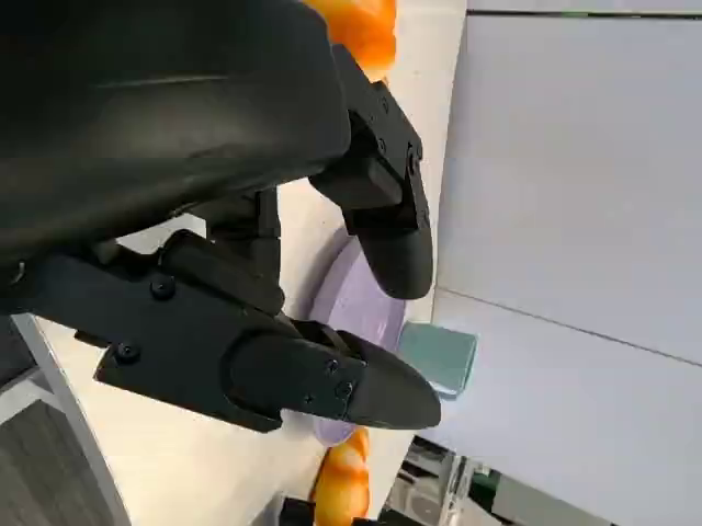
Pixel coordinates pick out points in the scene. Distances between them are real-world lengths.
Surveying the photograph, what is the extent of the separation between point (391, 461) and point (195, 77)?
0.806m

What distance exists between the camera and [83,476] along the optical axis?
1.059m

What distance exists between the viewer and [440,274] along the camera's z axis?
743 millimetres

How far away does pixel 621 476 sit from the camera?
73.1cm

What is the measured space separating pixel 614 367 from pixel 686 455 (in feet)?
0.576

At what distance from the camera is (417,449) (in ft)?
5.480

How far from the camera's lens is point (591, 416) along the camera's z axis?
2.324 feet

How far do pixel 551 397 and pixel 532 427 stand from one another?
0.087 metres

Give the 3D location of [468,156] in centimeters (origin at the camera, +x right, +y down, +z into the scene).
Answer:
(16.3, -15.9, 62.8)

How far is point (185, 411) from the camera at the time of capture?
23.2 cm

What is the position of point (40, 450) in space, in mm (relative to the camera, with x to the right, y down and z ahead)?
(-699, 413, 942)

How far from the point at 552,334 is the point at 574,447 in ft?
0.777

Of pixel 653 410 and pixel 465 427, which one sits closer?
pixel 653 410

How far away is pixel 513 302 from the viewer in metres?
0.694

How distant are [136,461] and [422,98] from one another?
433mm

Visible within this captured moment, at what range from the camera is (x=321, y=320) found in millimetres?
310

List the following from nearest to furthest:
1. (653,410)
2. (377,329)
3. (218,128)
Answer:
(218,128)
(377,329)
(653,410)

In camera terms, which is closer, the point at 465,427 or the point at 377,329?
the point at 377,329

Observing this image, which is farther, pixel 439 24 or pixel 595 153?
pixel 595 153

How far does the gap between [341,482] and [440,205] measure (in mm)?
431

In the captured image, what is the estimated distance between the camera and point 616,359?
2.116 ft

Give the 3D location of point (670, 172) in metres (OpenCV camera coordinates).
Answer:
(0.376, -0.111, 0.512)

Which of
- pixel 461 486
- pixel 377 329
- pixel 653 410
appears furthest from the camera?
pixel 461 486
